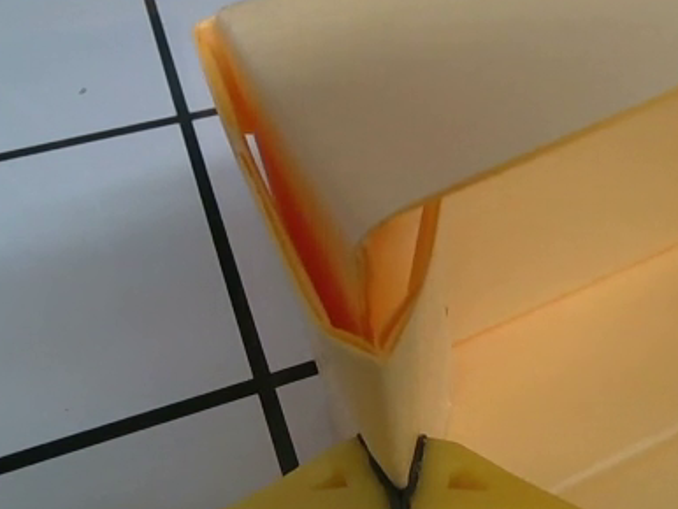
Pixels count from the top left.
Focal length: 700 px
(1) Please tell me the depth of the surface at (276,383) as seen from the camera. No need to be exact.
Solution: 16 centimeters
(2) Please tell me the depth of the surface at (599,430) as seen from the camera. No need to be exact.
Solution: 15 centimeters
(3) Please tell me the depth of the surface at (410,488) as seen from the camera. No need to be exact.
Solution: 8 centimeters
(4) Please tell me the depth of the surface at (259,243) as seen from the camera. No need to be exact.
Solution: 19 centimeters
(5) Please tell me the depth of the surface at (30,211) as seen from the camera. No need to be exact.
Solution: 20 centimeters
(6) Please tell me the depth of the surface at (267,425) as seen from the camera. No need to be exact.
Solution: 15 centimeters
